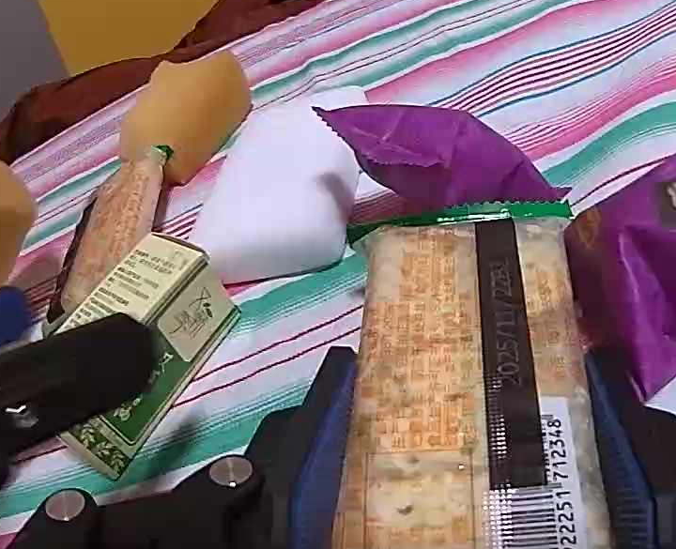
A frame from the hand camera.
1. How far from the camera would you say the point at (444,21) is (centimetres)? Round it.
It's roughly 30cm from the lens.
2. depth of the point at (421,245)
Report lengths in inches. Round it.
Depth: 5in.
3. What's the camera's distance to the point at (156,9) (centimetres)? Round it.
Looks like 86cm.
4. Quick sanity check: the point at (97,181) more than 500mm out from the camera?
no
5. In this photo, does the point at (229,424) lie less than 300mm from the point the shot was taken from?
yes
